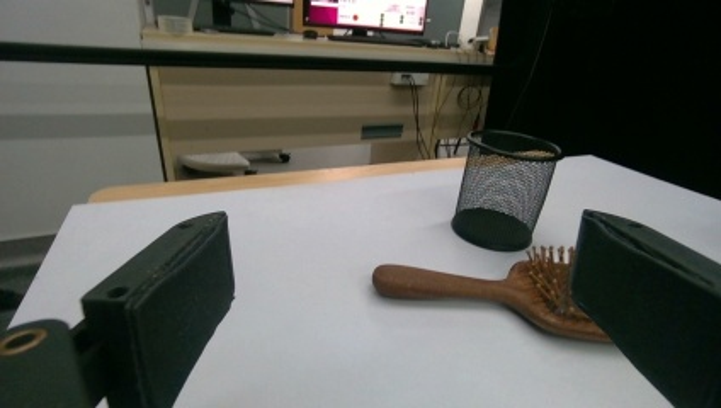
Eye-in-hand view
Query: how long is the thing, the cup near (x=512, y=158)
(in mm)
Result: 124 millimeters
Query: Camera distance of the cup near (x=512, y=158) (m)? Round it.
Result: 0.32 meters
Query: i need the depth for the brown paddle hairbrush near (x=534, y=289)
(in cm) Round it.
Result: 27 centimeters
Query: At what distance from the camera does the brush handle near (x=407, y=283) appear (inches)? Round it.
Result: 11 inches
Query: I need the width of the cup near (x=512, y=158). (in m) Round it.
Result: 0.08 meters
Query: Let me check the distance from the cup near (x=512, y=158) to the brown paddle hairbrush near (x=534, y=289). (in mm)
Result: 113 millimeters
